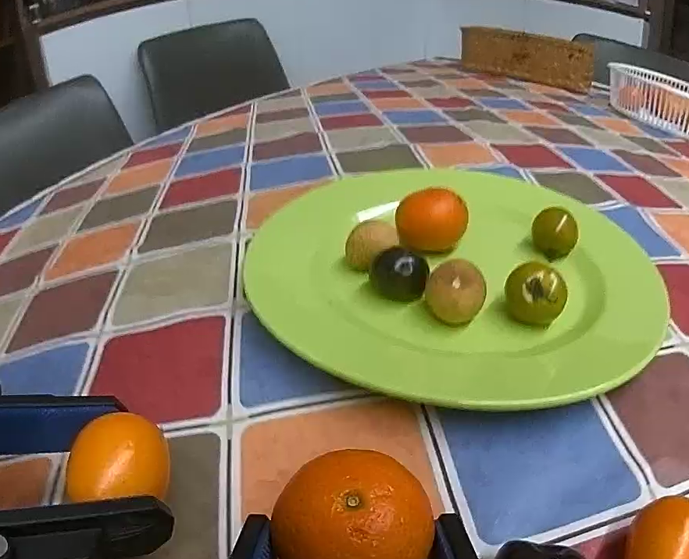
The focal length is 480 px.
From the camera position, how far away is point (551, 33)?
5.339 feet

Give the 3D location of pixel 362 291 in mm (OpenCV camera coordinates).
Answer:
(9, 6, 244)

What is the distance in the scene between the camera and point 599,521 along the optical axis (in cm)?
13.3

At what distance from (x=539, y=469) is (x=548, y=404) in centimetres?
2.5

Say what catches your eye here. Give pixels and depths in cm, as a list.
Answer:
- tablecloth (533, 461): 15.7 cm
- small oval citrus (666, 548): 9.9 cm

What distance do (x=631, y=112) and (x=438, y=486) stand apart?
773mm

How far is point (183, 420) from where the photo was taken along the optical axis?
18.5 cm

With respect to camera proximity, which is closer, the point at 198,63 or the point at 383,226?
the point at 383,226

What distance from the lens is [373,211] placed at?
306 millimetres

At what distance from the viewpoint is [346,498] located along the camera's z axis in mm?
96

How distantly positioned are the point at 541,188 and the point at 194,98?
3.184 feet

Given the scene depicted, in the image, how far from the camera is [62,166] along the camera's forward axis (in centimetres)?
79.1

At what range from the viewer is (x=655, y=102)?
2.069 ft

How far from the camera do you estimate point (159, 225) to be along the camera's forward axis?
0.35 m

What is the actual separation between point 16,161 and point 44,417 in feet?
2.78

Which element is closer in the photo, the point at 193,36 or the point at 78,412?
the point at 78,412

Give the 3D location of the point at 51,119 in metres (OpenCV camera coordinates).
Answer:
(-0.550, -0.343, 0.774)

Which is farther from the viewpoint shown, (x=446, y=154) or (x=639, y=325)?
(x=446, y=154)
